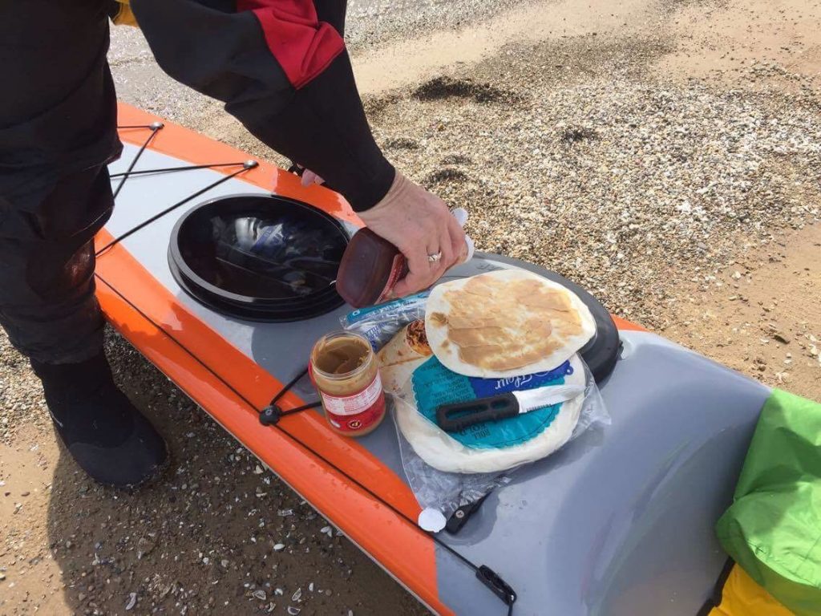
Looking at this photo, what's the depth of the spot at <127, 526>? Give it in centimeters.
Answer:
Looks like 123.5 centimeters.
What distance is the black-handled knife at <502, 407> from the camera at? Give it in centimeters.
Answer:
Depth: 97.1 centimeters.
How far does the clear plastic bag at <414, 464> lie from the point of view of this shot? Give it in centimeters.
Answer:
The depth is 97.4 centimeters.
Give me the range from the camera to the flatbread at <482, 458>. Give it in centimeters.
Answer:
Maybe 94.2 centimeters.
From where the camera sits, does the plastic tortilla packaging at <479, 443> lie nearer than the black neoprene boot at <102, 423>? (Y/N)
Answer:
Y
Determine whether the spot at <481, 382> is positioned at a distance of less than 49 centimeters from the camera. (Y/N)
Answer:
N
